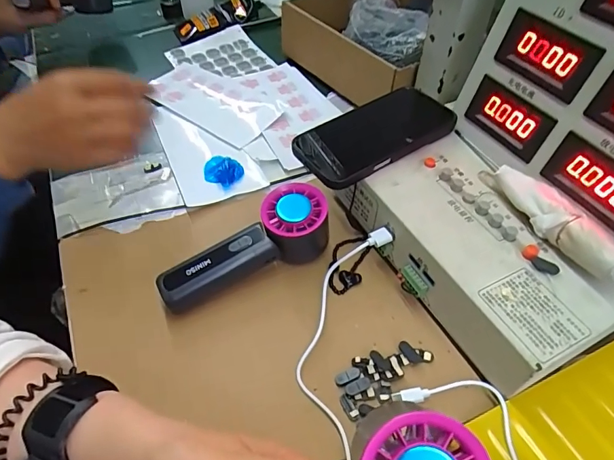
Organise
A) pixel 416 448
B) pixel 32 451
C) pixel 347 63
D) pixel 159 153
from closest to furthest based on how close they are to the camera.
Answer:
pixel 416 448 < pixel 32 451 < pixel 159 153 < pixel 347 63

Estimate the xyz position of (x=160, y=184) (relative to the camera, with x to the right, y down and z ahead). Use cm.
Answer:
(-15.9, -4.9, 46.1)

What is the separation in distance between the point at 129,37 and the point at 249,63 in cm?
22.2

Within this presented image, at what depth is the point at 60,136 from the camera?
1.171 ft

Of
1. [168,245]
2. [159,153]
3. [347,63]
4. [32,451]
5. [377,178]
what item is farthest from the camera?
[347,63]

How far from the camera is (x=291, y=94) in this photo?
568mm

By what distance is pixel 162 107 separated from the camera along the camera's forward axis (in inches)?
21.39

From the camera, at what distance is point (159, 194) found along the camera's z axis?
0.45 metres

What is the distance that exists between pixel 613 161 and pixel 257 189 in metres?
0.30

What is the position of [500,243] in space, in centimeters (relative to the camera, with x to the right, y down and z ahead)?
(14.9, 1.1, 33.4)

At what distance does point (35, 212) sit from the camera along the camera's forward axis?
0.56m

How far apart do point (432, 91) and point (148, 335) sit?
39.0 centimetres

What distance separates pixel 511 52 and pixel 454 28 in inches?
2.89

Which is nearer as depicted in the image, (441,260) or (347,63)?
(441,260)

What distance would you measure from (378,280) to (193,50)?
1.574 ft

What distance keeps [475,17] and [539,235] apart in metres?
0.22

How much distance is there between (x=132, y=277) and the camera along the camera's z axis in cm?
43.5

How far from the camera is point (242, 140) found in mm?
504

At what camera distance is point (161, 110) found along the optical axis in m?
0.54

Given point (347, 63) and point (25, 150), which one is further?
point (347, 63)

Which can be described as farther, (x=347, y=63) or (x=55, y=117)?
(x=347, y=63)

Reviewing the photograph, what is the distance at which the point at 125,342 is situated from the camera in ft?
1.38

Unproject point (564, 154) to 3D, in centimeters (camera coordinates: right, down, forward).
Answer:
(19.9, -5.9, 33.7)
